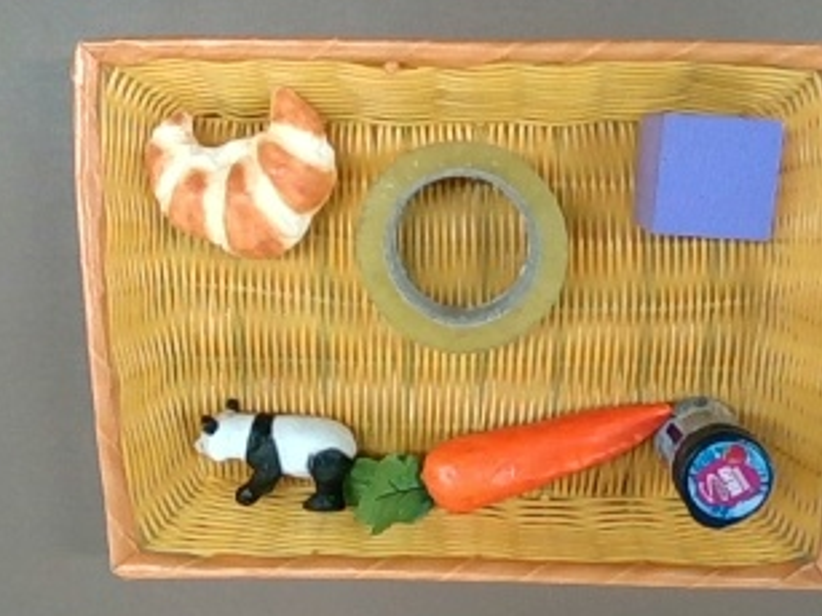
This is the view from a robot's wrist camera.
Prompt: If someone assumed the tape at (x=448, y=328) was exactly as large as the basket at (x=740, y=322), would they overestimate or underestimate the size of the tape at (x=448, y=328)? Answer in JSON.
Response: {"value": "overestimate"}

Prompt: If the camera pans right, does the basket at (x=740, y=322) leave the frame later or earlier than whatever is at the centre right now? Answer in JSON.
Response: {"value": "later"}

Prompt: Which of the tape at (x=448, y=328) or the basket at (x=740, y=322) would throw a shadow covering more area if both stood equally far from a single light? Answer in JSON.
Response: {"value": "the basket"}

Prompt: Which image direction, right or left, takes a centred tool away from the basket at (x=740, y=322)? Answer in JSON.
Response: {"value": "left"}

